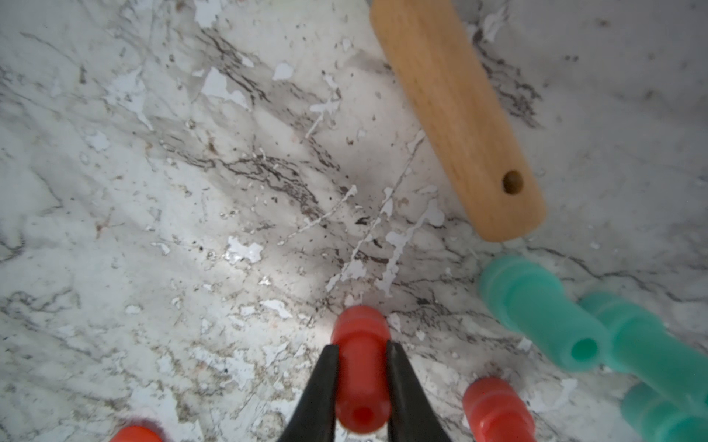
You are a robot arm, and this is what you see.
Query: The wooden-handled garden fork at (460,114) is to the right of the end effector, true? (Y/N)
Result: Y
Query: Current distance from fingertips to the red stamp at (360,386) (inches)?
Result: 0.8in
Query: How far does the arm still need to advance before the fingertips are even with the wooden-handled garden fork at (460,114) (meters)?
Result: 0.015m
